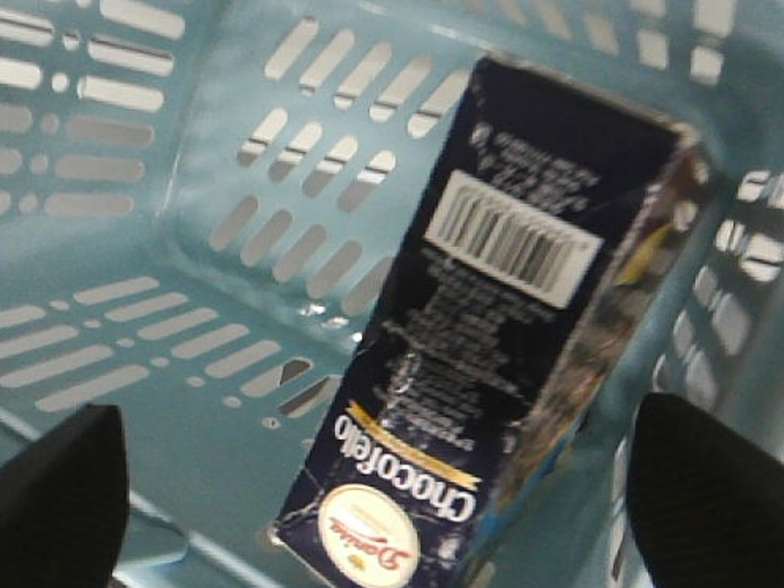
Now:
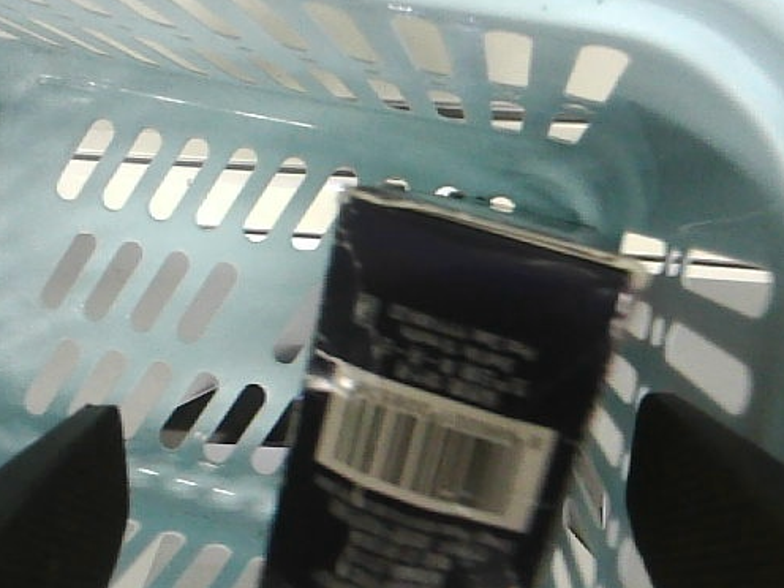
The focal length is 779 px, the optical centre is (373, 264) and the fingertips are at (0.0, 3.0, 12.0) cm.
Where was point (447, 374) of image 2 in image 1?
[529, 187]
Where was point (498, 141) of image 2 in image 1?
[648, 77]
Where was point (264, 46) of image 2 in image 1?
out of view
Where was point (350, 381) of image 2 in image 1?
[459, 183]
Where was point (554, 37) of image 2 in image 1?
out of view
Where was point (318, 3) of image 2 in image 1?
out of view
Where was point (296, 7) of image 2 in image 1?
out of view
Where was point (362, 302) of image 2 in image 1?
[479, 128]
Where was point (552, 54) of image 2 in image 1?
out of view
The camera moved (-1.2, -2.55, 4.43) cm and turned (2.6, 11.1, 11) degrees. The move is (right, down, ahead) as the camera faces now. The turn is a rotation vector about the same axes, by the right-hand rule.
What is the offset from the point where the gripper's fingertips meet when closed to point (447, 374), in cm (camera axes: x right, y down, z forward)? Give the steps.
In image 1: (529, 187)
Lens distortion: small
Without the rotation = (529, 187) rotated by (-2.6, -11.1, -11) degrees = (363, 210)
Disparity in y = 210 - 374 = -164 px
Pixels from centre = 210 - 264 = -54 px
Depth = (focal length × move down - pixels from centre × move ahead) / disparity = (779 × (-2.55) - (-54) × 4.43) / (-164) = (-1986.45 - (-239.22)) / (-164) = -1747.23 / (-164) = 10.7 cm
Right of the camera = (x - centre x) × depth / focal length = (447 - 373) × 10.7 / 779 = 1.0 cm
Down from the camera = (y - centre y) × depth / focal length = (374 - 264) × 10.7 / 779 = 1.5 cm
Offset = (right, down, depth) - fingertips = (1.0, 1.5, 10.7) - (0.0, 3.0, 12.0) = (1.0, -1.5, -1.3) cm
Is that point where the fingertips would close? no
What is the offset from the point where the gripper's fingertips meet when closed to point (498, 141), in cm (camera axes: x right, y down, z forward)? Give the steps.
In image 1: (648, 77)
Lens distortion: small
Without the rotation = (648, 77) rotated by (-2.6, -11.1, -11) degrees = (452, 89)
Disparity in y = 89 - 141 = -52 px
Pixels from centre = 89 - 264 = -175 px
Depth = (focal length × move down - pixels from centre × move ahead) / disparity = (779 × (-2.55) - (-175) × 4.43) / (-52) = (-1986.45 - (-775.25)) / (-52) = -1211.2 / (-52) = 23.3 cm
Right of the camera = (x - centre x) × depth / focal length = (498 - 373) × 23.3 / 779 = 3.7 cm
Down from the camera = (y - centre y) × depth / focal length = (141 - 264) × 23.3 / 779 = -3.7 cm
Offset = (right, down, depth) - fingertips = (3.7, -3.7, 23.3) - (0.0, 3.0, 12.0) = (3.7, -6.7, 11.3) cm
Is that point where the fingertips would close? no
